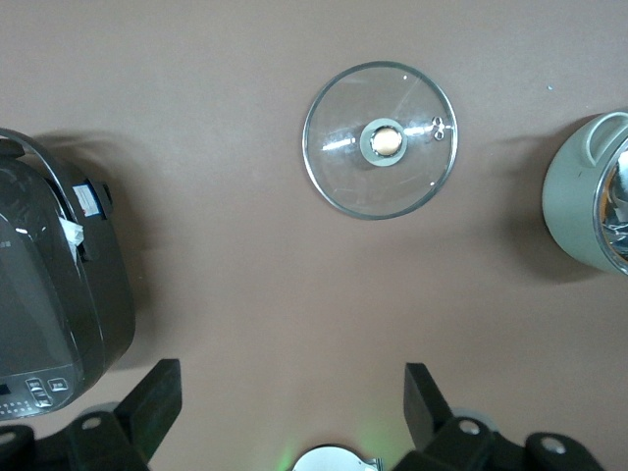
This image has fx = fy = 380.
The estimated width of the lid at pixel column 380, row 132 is 9.4 inches.
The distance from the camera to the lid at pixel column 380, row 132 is 21.3 inches.
